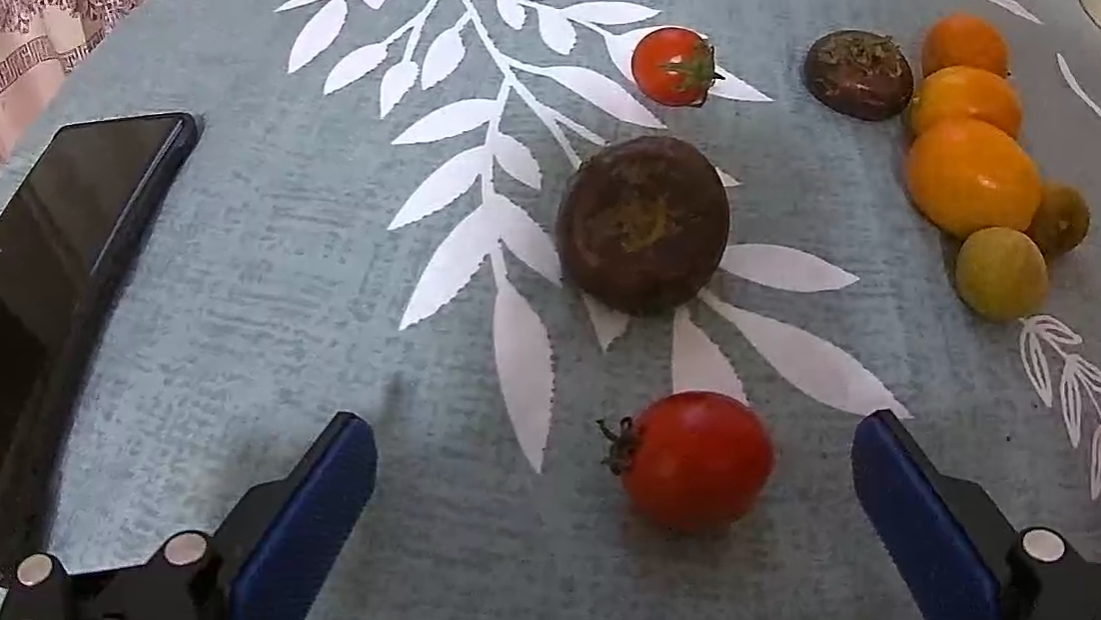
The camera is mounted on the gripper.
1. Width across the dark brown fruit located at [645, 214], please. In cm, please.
Around 4.0 centimeters, I'd say.
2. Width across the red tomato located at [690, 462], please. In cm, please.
Around 2.8 centimeters, I'd say.
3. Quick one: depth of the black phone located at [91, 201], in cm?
Somewhere near 14.7 centimeters.
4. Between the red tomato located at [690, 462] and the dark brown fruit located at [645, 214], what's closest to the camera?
the red tomato
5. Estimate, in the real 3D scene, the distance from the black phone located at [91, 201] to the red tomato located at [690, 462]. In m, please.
Somewhere around 0.195 meters.
